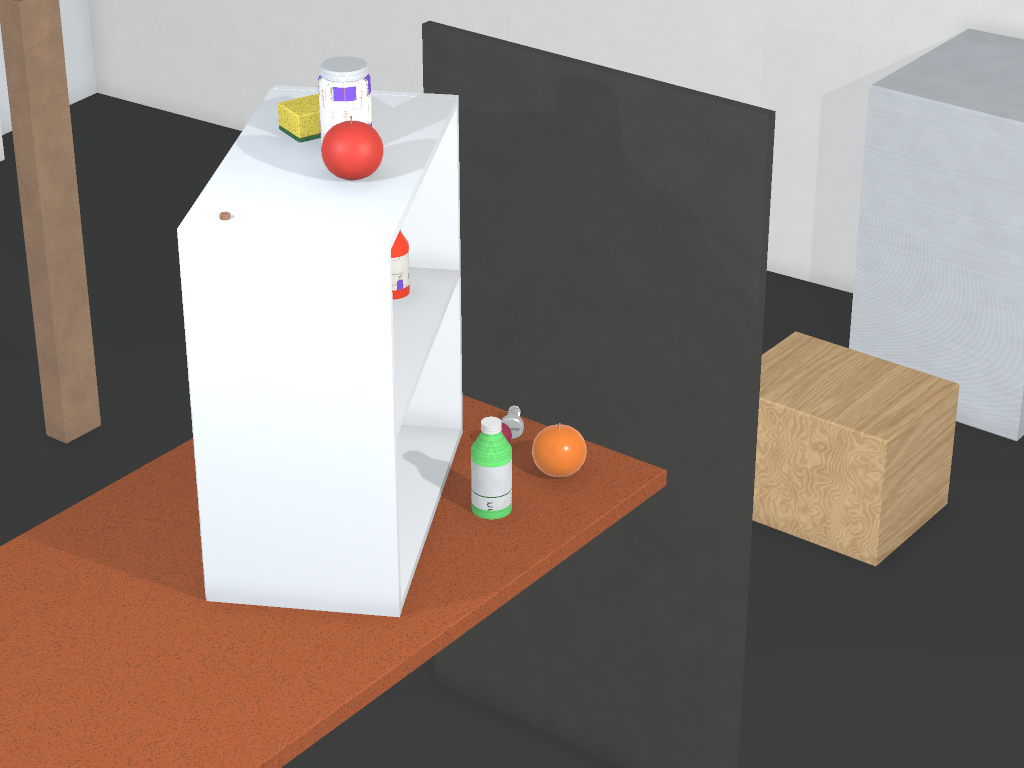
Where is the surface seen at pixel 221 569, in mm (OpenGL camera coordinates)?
(-405, -258, -3200)

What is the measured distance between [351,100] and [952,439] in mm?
2209

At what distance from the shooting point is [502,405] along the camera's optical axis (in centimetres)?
404.8

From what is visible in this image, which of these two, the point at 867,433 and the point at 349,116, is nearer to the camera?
the point at 349,116

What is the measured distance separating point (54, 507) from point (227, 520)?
77.32 inches

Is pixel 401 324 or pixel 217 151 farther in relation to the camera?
pixel 217 151

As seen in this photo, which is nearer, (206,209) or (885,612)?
(206,209)

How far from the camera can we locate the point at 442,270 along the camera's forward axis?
11.477 feet

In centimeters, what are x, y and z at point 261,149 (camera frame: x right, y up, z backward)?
(-34.9, 32.6, -319.8)

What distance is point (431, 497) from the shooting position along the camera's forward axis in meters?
3.449

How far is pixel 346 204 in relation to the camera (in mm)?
3032

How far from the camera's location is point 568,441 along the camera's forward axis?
3.486 meters

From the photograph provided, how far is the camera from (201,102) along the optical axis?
697.9cm

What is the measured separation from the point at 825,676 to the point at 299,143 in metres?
1.792

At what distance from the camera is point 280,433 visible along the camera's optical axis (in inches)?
121.25

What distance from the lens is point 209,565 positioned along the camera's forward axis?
320.0 centimetres

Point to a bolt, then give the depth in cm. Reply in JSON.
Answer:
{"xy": [514, 421], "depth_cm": 361.3}

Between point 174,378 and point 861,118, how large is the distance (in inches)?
71.52
